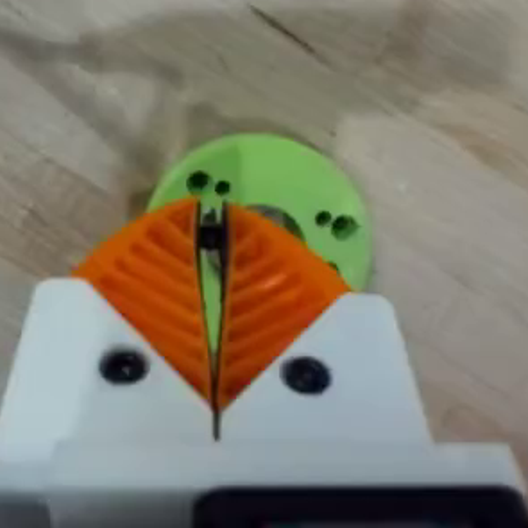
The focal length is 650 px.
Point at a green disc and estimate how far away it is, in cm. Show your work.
Location: (258, 170)
Edge pixels: (183, 159), (369, 232)
Apparent size = sqrt((369 - 183)^2 + (232 - 159)^2) = 200 px
Physical size: about 7.7 cm
Depth = focal length * physical size / apparent size = 650 * 7.7 / 200 = 25.0 cm
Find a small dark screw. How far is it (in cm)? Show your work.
Location: (124, 366)
Edge pixels: (99, 366), (147, 366)
Apparent size = 147 - 99 = 48 px
Physical size: about 1.0 cm
Depth = focal length * physical size / apparent size = 650 * 1.0 / 48 = 13.5 cm
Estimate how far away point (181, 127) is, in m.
0.263
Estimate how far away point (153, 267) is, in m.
0.170
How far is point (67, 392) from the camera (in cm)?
13.1
